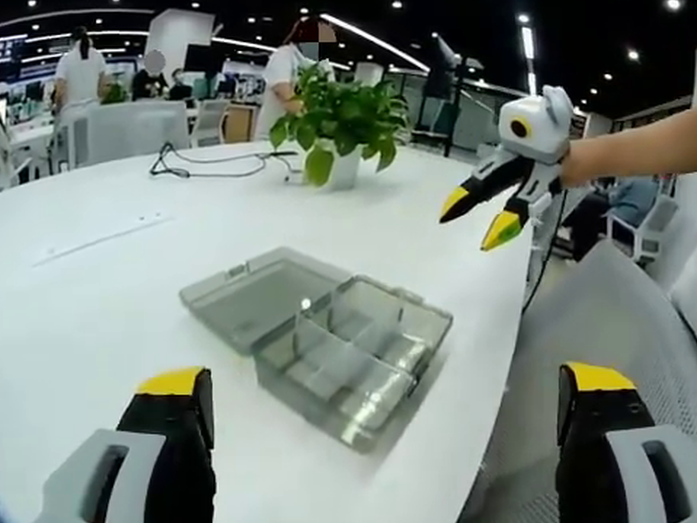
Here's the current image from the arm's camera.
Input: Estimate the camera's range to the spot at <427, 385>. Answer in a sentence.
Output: The spot at <427, 385> sits 0.265 m from the camera.
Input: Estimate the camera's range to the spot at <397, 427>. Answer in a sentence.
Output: The spot at <397, 427> sits 0.222 m from the camera.
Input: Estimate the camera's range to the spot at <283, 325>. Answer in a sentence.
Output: The spot at <283, 325> sits 0.255 m from the camera.
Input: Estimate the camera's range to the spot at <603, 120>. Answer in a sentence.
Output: The spot at <603, 120> sits 3.724 m from the camera.
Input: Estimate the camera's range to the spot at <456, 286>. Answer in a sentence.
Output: The spot at <456, 286> sits 0.431 m from the camera.
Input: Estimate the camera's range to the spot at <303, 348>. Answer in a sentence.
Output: The spot at <303, 348> sits 0.269 m from the camera.
